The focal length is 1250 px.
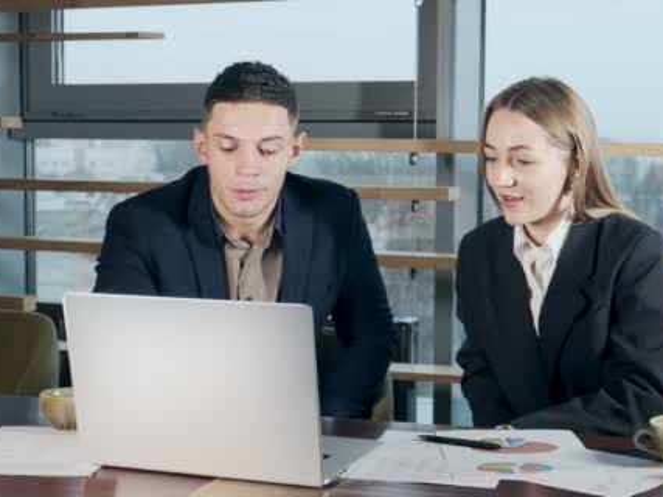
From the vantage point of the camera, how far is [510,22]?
11.9 ft

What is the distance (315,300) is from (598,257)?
56 cm

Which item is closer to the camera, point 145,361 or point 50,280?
point 145,361

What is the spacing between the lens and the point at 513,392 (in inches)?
90.2

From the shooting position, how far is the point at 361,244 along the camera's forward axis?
2.54 meters

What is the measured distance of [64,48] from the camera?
4109mm

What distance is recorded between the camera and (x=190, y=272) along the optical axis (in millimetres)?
2374

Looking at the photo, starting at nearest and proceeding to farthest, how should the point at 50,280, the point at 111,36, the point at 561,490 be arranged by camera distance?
the point at 561,490, the point at 111,36, the point at 50,280

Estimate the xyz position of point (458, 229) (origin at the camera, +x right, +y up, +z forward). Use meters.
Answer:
(0.37, 0.06, 3.60)

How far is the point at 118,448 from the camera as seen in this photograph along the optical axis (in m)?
1.68

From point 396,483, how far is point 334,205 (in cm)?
99

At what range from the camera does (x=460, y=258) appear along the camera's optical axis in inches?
96.6

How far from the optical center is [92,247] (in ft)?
11.7

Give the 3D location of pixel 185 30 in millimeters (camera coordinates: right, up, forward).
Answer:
(-455, 680, 3895)

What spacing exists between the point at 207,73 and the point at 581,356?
200 cm

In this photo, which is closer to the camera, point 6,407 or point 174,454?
point 174,454

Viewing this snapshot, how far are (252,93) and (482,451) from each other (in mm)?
879

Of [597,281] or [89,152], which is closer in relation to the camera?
[597,281]

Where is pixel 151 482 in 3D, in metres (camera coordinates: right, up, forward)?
(-0.24, -0.31, 1.64)

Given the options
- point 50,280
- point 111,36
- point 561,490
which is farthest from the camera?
point 50,280

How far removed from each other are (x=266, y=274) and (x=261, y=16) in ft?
5.09

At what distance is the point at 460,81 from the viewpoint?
3.56m

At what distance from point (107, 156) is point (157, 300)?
8.34 ft
